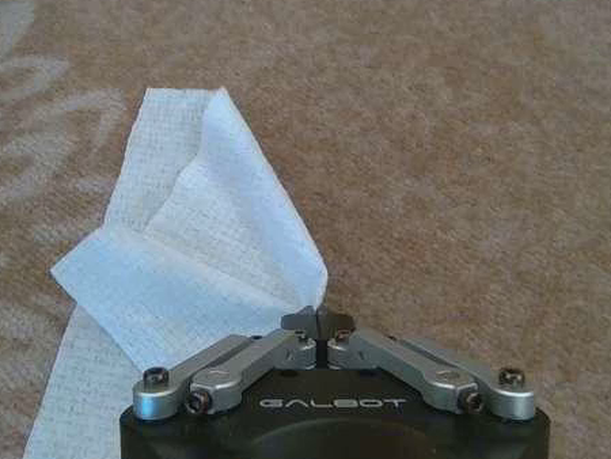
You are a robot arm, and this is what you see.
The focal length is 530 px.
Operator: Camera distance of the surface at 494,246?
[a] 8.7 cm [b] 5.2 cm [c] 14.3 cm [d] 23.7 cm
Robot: d
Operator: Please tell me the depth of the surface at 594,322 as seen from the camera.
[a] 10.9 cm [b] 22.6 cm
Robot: b
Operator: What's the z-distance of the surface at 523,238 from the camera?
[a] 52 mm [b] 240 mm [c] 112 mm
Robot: b
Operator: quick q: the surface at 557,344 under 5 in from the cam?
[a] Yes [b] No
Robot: b
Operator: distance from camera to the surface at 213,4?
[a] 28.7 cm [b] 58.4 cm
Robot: a
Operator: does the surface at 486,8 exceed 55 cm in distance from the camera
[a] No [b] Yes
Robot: a
